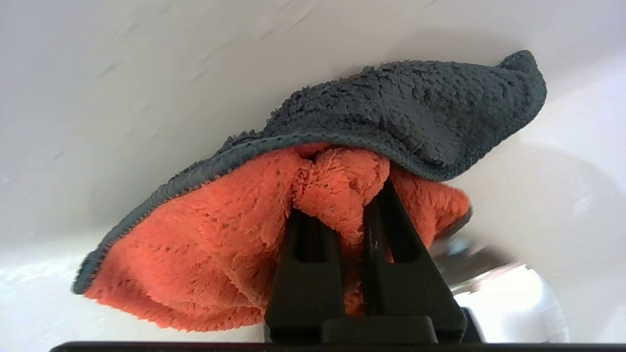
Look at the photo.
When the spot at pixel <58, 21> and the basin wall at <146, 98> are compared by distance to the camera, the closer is the spot at pixel <58, 21>.
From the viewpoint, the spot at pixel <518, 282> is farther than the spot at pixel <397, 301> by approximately 7cm.
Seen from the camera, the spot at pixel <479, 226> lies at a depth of 14cm.
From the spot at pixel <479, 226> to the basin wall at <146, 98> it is 15cm.
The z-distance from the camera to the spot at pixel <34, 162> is 13cm.
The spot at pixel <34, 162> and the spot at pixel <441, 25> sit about 17cm from each other.
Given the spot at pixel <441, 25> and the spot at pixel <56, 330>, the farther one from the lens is the spot at pixel <56, 330>.
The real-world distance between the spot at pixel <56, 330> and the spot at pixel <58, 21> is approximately 15cm.
